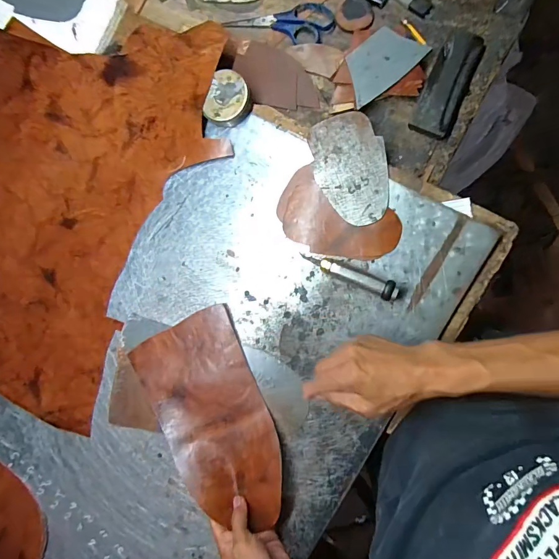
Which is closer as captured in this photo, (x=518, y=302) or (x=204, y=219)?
(x=204, y=219)

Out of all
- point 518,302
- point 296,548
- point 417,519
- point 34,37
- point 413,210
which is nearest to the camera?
point 417,519

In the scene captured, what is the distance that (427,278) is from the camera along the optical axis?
1.489 feet

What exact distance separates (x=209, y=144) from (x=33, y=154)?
11.96 inches

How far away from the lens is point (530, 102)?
1.127 metres

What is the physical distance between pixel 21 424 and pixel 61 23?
653 millimetres

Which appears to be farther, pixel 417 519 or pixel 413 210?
pixel 413 210

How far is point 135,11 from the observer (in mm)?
567

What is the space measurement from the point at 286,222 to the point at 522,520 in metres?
0.385

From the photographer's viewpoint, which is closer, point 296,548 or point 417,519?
point 417,519

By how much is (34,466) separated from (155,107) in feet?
1.979

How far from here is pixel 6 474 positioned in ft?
2.002

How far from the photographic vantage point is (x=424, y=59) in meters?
0.462

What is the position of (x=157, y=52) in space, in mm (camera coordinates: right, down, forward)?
(-190, -358, 528)

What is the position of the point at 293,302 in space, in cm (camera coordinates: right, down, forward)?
(2.2, 3.0, 50.5)

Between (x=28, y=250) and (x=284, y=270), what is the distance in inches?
16.70

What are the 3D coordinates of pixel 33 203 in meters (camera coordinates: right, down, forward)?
(-0.400, -0.127, 0.578)

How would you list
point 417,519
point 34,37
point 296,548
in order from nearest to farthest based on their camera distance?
point 417,519 < point 296,548 < point 34,37

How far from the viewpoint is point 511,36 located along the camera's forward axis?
0.451 metres

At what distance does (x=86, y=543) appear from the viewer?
1.901ft

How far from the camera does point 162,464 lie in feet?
1.820

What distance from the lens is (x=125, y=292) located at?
1.834ft

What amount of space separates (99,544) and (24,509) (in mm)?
141
